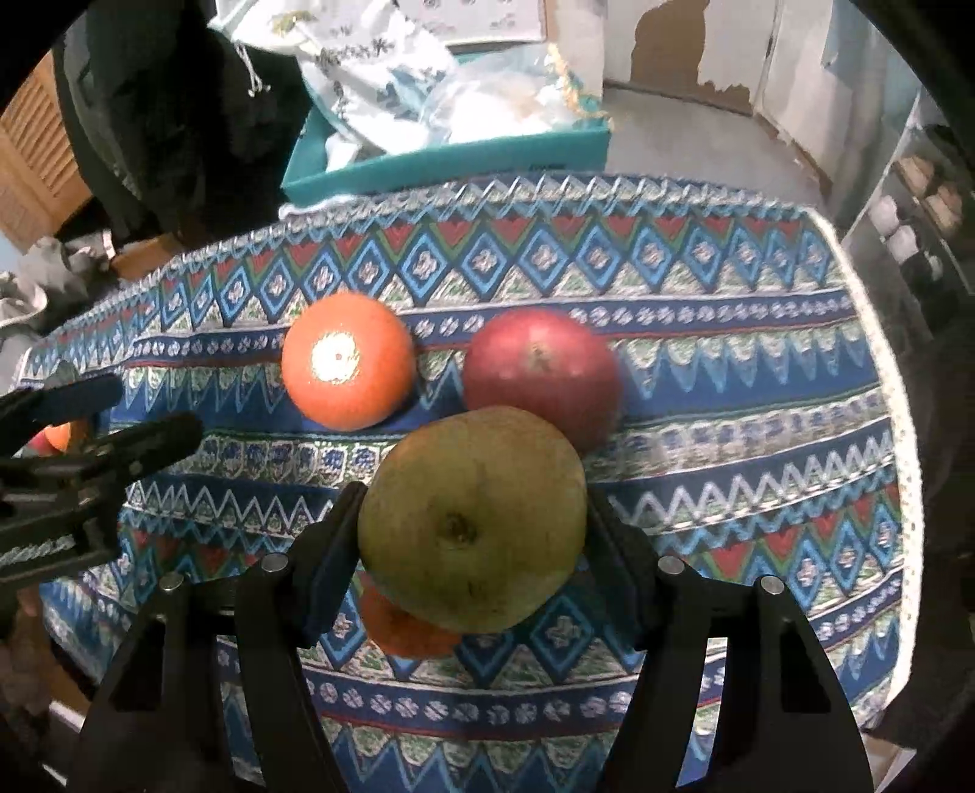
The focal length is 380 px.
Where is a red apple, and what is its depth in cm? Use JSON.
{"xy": [536, 362], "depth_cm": 14.2}
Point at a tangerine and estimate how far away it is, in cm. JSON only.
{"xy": [347, 356], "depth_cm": 15.7}
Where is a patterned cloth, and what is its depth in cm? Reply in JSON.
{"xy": [763, 447], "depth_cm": 16.1}
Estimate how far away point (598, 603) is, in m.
0.150
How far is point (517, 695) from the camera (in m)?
0.131
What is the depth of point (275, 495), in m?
0.186
